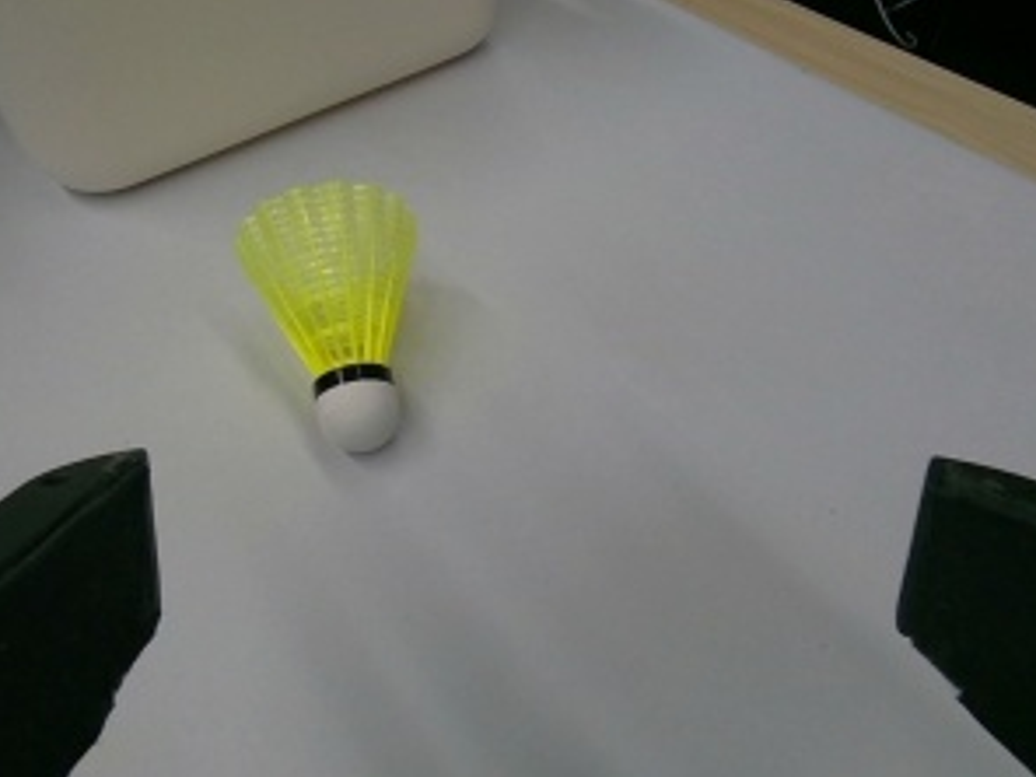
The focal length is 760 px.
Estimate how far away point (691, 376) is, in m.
0.266
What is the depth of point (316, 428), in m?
0.260
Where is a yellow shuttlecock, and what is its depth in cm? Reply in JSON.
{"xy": [323, 243], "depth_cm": 24.5}
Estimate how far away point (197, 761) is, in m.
0.197
